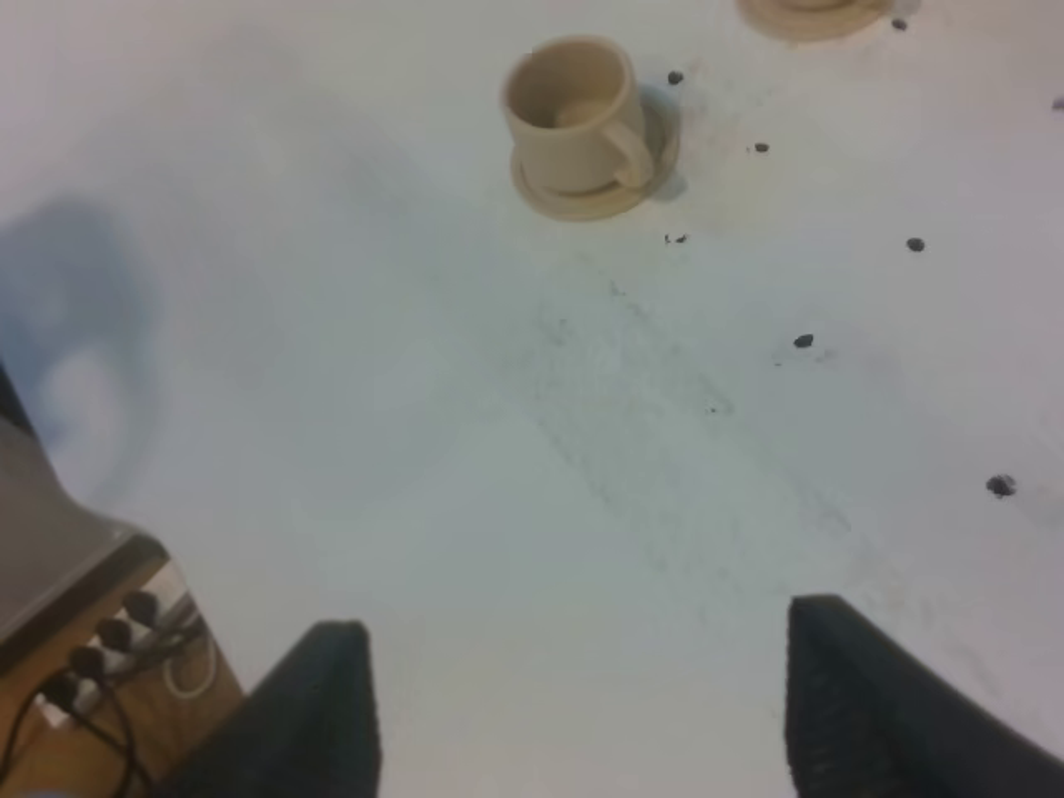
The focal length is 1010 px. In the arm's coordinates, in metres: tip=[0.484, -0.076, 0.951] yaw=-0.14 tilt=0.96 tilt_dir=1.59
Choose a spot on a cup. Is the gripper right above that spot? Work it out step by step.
Cup: at (569, 108)
Spot straight below the gripper: below the picture
Offset right in the picture: about -0.021 m
Offset up in the picture: about 0.293 m
Picture right, in the arm's axes = (cos(yaw), sin(yaw)) = (cos(-0.14), sin(-0.14)) = (0.990, -0.140)
Picture up, in the arm's axes = (-sin(yaw), cos(yaw)) = (0.140, 0.990)
Move = offset right * picture right + offset up * picture up = -0.021 * (0.990, -0.140) + 0.293 * (0.140, 0.990) = (0.020, 0.293) m
Target = tip + move = (0.484, -0.076) + (0.020, 0.293) = (0.504, 0.217) m
Length of the move = sqrt(0.020^2 + 0.293^2) = 0.294 m
Lined up (within 0.02 m)? 0.294 >= 0.02, so no
